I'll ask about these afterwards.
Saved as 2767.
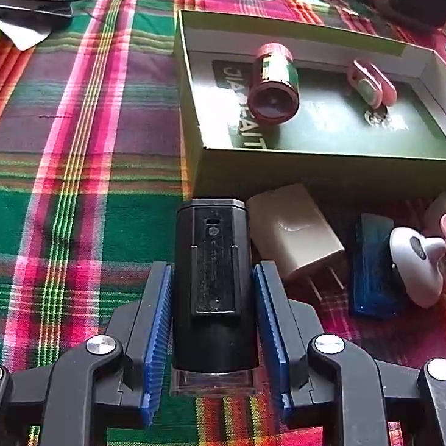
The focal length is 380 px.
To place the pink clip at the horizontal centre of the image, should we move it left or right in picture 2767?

Left.

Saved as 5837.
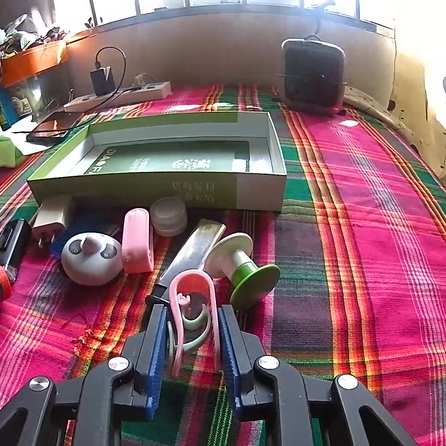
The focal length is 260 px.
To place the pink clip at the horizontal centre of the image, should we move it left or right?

Right.

